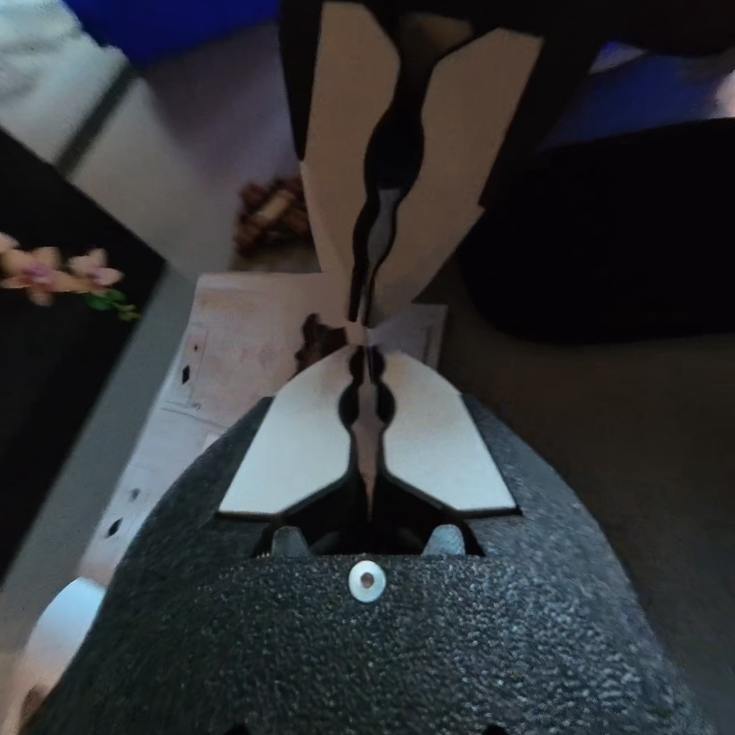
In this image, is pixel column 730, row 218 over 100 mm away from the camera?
yep
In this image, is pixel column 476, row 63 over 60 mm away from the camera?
yep
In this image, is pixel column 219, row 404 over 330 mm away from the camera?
nope
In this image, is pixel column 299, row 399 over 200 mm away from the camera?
nope
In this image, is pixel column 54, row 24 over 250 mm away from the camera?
yep
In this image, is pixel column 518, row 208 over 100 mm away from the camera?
yep
